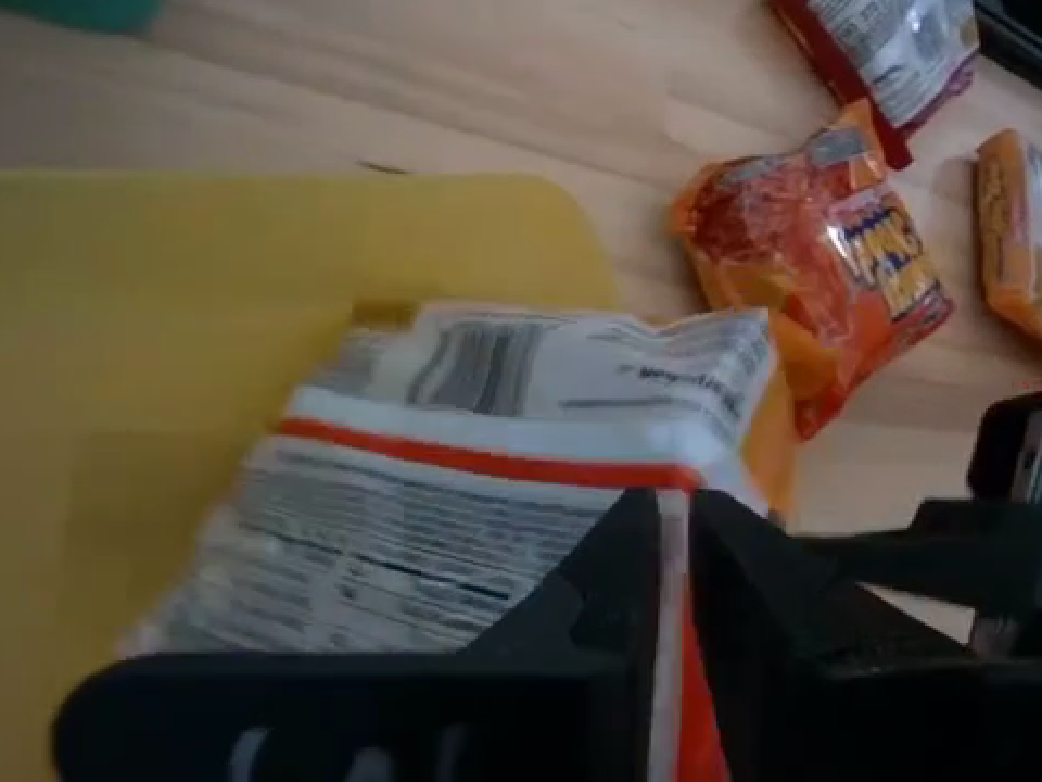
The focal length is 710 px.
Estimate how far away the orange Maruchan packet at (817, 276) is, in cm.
28.7
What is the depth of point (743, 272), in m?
0.276
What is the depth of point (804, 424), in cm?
28.6
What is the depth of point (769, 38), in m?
0.356
